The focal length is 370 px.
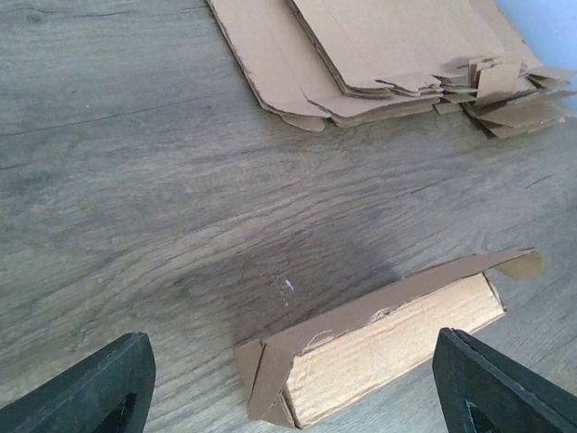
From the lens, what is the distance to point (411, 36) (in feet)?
1.72

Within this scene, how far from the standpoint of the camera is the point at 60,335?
0.26 meters

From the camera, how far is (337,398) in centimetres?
20.3

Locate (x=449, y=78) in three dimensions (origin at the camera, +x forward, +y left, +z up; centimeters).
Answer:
(47.8, -21.2, 18.2)

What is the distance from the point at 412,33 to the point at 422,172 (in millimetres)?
233

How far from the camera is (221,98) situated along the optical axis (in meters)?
0.40

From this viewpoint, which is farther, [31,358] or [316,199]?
[316,199]

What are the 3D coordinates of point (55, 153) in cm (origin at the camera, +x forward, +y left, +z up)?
(31.4, 20.1, 5.5)

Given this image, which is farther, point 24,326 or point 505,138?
point 505,138

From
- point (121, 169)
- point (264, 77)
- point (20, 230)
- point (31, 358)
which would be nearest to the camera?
point (31, 358)

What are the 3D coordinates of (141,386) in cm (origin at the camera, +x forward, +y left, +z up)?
(8.8, 3.6, -4.1)

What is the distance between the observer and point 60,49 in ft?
1.19

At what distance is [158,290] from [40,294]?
0.08m

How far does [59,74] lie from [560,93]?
647 millimetres

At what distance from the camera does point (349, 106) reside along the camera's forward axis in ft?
1.36

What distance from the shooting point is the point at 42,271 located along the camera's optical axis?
270 mm

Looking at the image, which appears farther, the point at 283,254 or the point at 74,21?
the point at 74,21

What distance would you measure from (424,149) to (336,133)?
12.2 centimetres

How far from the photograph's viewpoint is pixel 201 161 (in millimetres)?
353

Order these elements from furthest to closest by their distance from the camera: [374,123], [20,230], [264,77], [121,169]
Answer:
[374,123] → [264,77] → [121,169] → [20,230]

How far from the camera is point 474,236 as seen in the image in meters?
0.42

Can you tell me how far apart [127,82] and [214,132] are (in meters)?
0.10

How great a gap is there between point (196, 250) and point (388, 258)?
189mm
